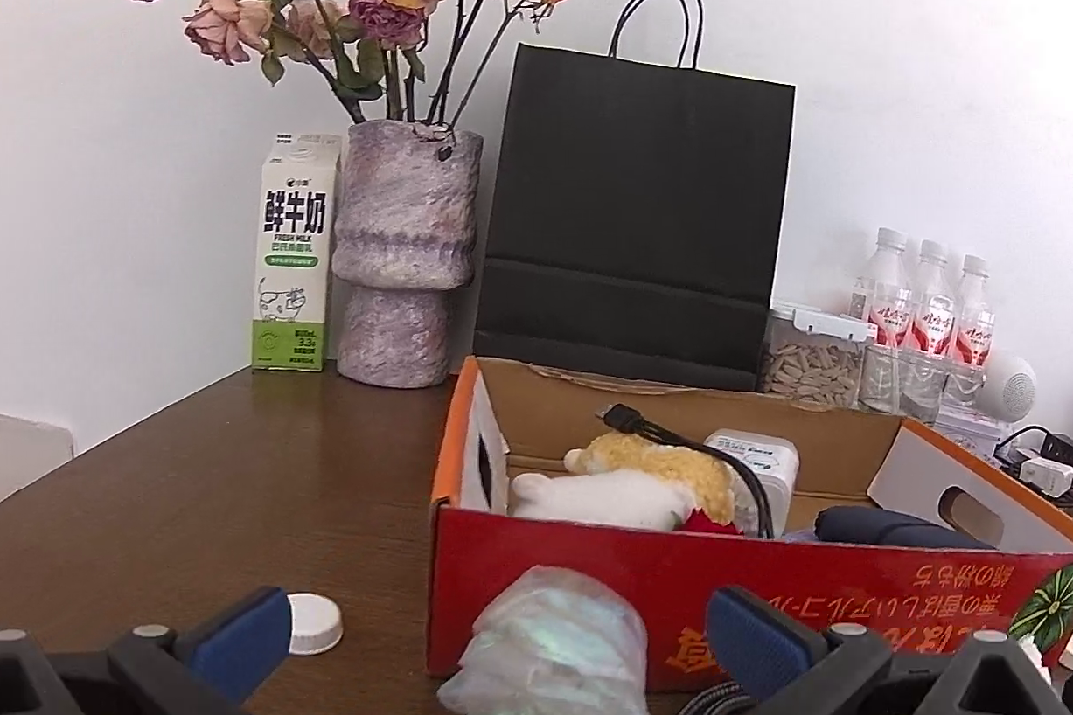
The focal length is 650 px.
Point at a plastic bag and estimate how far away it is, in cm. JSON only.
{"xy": [551, 683], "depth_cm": 15.8}
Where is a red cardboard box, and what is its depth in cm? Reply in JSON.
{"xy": [512, 419], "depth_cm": 42.8}
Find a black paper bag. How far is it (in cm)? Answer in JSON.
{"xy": [638, 182], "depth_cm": 52.4}
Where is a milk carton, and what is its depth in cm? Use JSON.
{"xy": [298, 174], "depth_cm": 56.2}
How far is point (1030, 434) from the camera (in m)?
0.629
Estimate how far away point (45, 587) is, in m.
0.232
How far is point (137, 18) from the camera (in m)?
0.608
